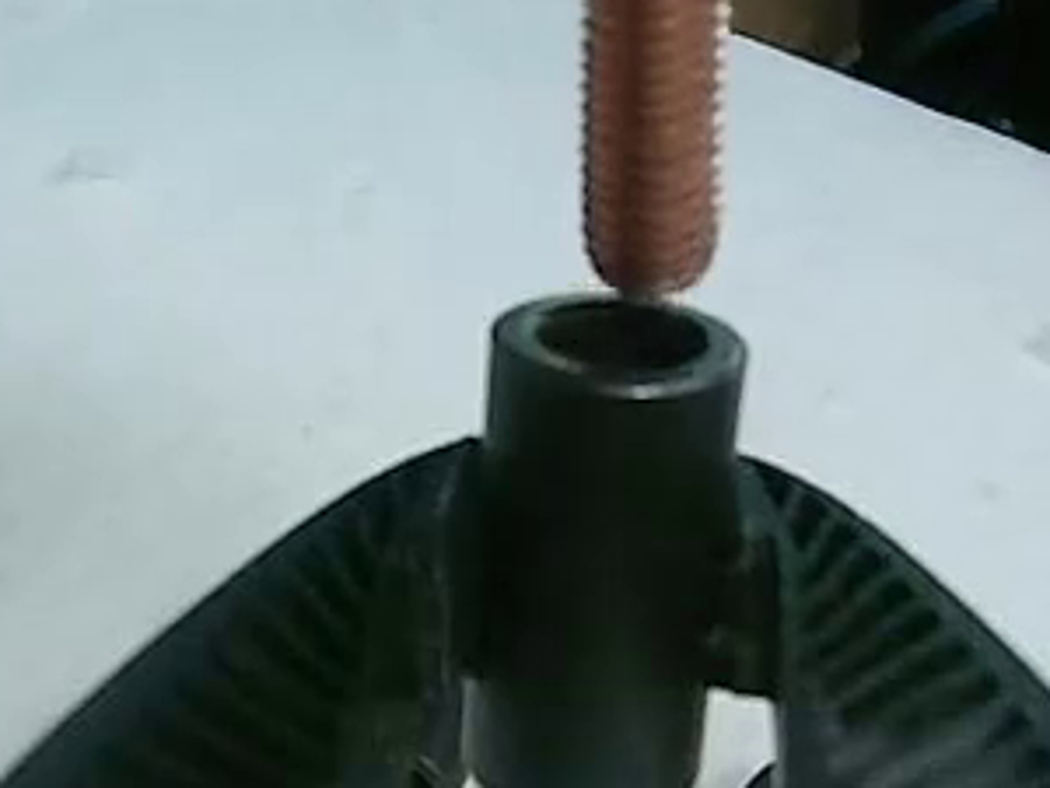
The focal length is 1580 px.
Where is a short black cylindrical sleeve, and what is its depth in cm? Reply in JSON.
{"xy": [607, 513], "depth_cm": 11.8}
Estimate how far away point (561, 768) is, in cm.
12.5
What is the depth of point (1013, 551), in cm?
31.6
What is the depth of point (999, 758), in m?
0.093
